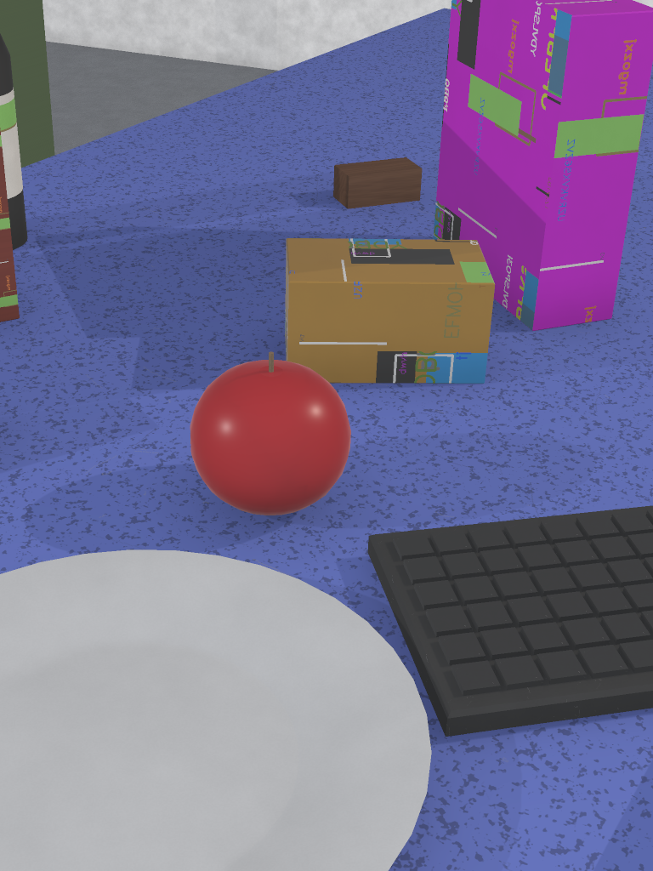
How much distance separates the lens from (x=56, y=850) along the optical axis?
1.503ft

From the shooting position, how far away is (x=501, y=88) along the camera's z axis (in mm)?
839

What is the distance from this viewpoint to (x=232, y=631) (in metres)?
0.56

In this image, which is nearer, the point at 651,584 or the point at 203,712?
the point at 203,712

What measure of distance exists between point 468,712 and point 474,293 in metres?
0.31

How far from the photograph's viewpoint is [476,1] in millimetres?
851

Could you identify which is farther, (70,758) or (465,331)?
(465,331)

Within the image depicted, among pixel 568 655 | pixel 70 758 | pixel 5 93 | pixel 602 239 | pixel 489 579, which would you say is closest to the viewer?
pixel 70 758

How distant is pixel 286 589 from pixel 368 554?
6.4cm

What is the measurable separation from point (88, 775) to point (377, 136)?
85.1 centimetres

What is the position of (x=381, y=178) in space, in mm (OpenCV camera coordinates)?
(45, -212, 1043)

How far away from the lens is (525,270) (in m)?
0.85

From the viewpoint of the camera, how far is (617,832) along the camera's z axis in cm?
47.9

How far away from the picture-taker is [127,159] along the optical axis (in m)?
1.14

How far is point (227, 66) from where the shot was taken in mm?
3962

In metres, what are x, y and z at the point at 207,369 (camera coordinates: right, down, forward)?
(-0.075, -0.041, 0.792)

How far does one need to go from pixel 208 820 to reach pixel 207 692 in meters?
0.07
